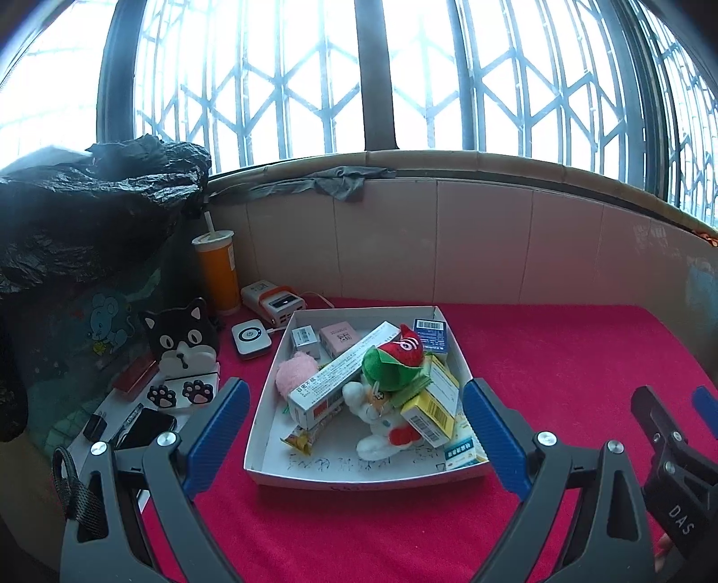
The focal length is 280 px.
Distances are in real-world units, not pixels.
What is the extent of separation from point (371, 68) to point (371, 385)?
661 millimetres

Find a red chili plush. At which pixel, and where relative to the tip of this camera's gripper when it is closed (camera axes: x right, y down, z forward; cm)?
(395, 359), offset (3.8, 2.1, 13.3)

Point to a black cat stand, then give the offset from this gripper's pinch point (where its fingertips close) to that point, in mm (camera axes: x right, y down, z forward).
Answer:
(182, 345), offset (-268, 33, 230)

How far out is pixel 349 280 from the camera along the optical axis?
58.2 centimetres

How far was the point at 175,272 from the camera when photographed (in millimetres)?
523

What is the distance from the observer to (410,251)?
53.1cm

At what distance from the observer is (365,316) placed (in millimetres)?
480

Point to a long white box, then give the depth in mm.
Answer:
(343,375), 294 mm

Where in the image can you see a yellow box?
(429, 413)

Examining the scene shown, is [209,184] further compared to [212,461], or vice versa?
[209,184]

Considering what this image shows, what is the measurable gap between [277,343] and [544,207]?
57.5cm

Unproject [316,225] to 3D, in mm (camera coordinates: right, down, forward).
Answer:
(-82, -155, 538)

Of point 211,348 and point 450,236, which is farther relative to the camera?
point 450,236

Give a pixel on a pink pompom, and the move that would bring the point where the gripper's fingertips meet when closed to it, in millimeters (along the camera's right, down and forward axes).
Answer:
(294,372), offset (-77, 53, 200)

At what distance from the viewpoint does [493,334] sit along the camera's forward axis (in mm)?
454

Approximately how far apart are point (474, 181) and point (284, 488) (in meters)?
0.56

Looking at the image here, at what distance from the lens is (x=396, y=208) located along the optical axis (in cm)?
49.8

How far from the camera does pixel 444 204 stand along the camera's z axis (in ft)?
1.57

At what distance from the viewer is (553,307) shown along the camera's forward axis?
0.51m

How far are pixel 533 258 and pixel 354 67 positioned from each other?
653 millimetres

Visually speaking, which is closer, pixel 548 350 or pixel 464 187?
pixel 548 350

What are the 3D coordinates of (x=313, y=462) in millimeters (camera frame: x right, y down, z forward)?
(-48, 176, 265)

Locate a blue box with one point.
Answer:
(431,334)
